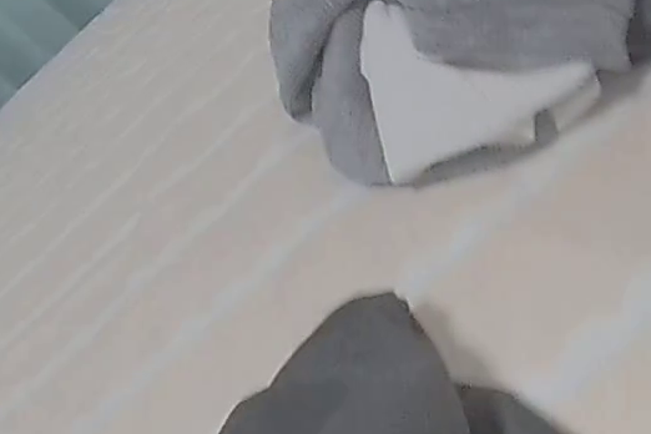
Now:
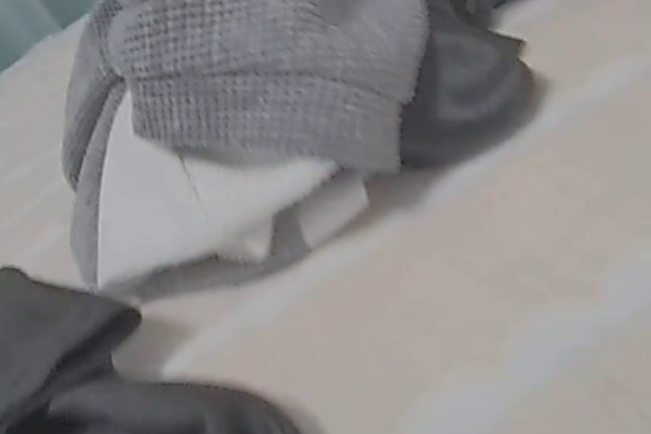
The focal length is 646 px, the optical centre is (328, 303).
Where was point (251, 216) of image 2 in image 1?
[525, 110]
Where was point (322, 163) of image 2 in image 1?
[586, 66]
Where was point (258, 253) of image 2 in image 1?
[528, 137]
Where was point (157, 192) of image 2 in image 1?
[443, 98]
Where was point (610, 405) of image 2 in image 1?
out of view
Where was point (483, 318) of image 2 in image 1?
out of view
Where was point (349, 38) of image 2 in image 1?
out of view
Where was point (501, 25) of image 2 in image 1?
out of view
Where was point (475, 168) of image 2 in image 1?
out of view
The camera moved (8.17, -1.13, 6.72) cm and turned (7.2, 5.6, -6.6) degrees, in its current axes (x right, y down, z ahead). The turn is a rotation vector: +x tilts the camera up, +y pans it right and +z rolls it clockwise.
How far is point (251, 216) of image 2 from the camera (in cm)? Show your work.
Same point in image 1: (525, 110)
Lens distortion: too large to triangulate
Estimated depth ≈ 18.4 cm
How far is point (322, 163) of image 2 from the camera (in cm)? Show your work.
Same point in image 1: (586, 66)
Lens distortion: too large to triangulate
Estimated depth ≈ 17.2 cm
